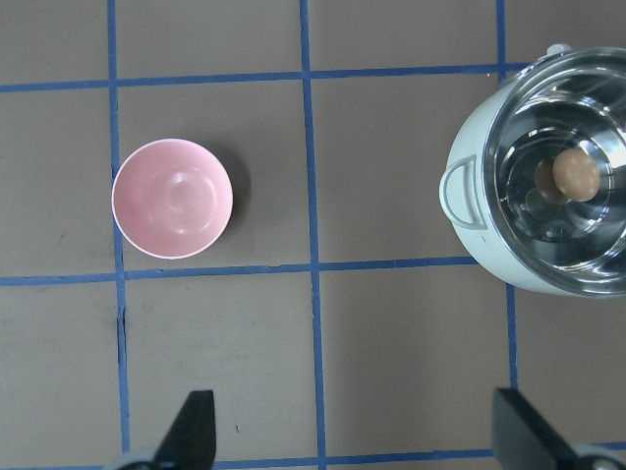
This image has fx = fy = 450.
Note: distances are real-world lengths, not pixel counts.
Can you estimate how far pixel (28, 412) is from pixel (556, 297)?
Looks like 66.4 cm.
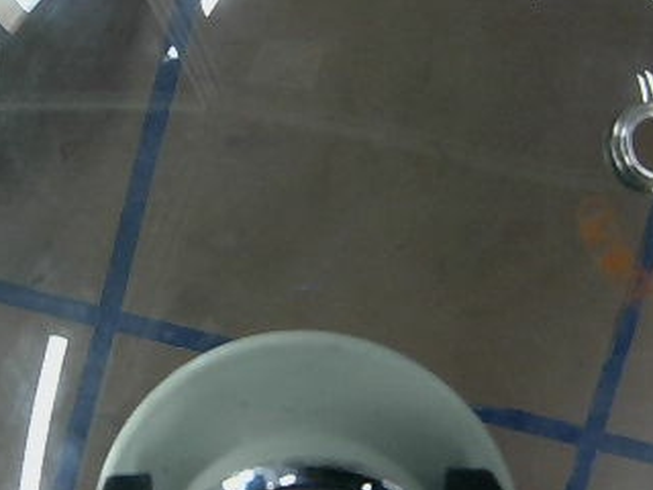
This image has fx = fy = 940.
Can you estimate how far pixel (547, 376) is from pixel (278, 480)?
Looks like 32.4 cm.
